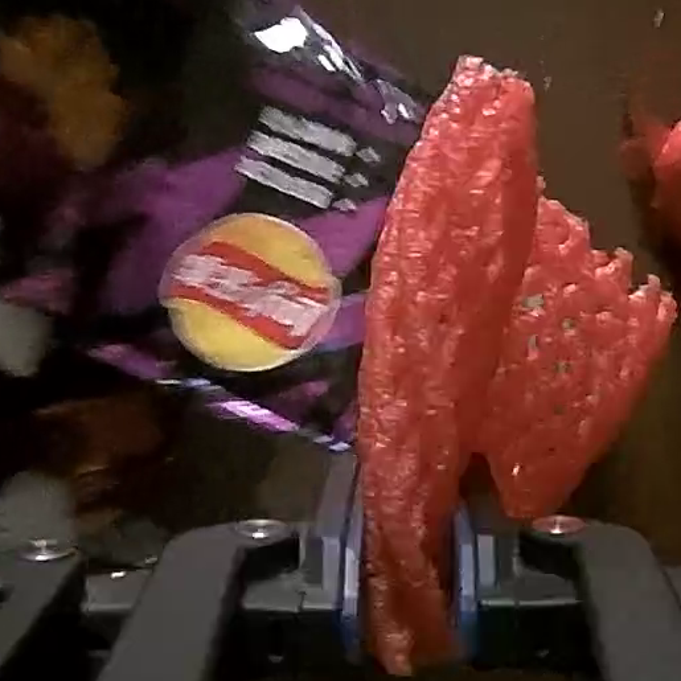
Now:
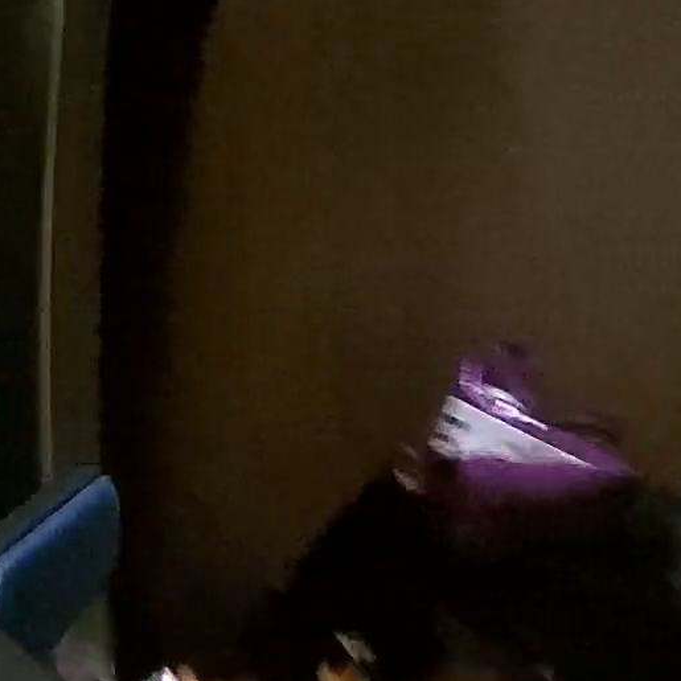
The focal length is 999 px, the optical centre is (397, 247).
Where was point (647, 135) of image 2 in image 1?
out of view
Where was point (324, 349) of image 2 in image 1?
out of view
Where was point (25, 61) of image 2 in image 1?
out of view
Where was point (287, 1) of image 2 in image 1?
out of view
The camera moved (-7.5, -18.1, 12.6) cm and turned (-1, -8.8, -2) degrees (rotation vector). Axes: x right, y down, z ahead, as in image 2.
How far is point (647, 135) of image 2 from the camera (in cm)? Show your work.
Same point in image 1: out of view, so can't triangulate
Depth ≈ 31.8 cm
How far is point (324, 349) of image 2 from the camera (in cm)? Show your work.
Same point in image 1: out of view, so can't triangulate
Depth ≈ 32.6 cm
